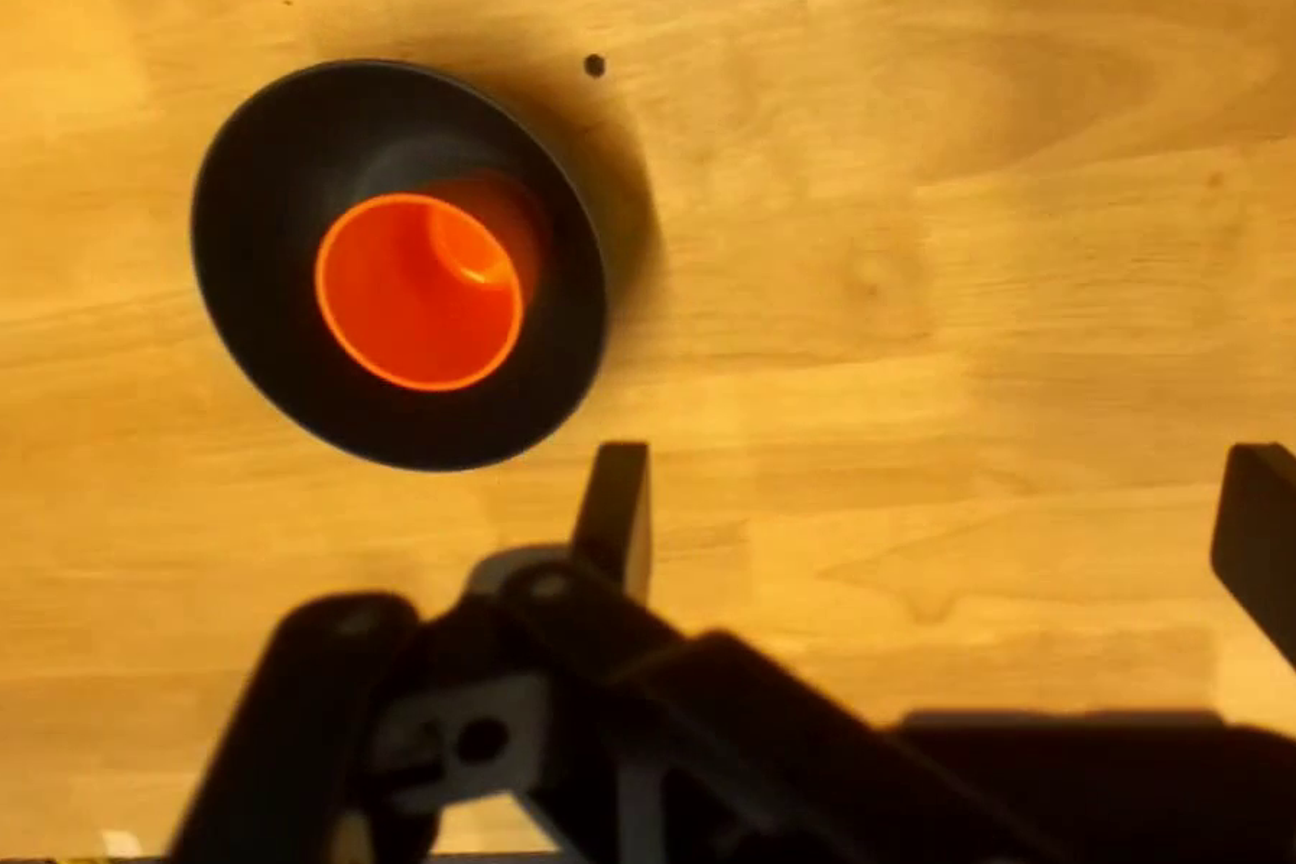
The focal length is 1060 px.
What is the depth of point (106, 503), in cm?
56.9
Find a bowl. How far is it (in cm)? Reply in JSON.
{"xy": [265, 233], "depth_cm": 44.8}
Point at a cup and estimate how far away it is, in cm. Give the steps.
Position in the image: (399, 309)
Endpoints: (322, 315), (543, 263)
Size in the image = √((543 − 322)² + (315 − 263)²) = 227 px
Physical size ≈ 8.9 cm
Depth = focal length × physical size / size in the image = 1060 × 8.9 / 227 = 41.6 cm
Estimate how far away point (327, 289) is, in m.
0.420
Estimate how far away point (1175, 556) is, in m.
0.496
